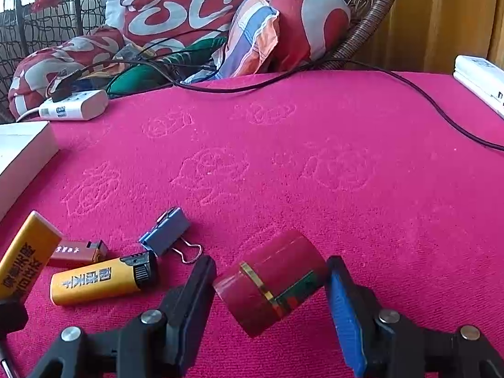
Could you tell me whether the tape roll at (x=263, y=287) would fit into a gap 7 cm wide? Answer yes or no. -> yes
how far is the blue clip at (x=171, y=226) from the tape roll at (x=263, y=287) in real life
Use cm. -> ~9.6 cm
Would you say the tape roll at (x=263, y=287) or the blue clip is farther from the camera? -> the blue clip
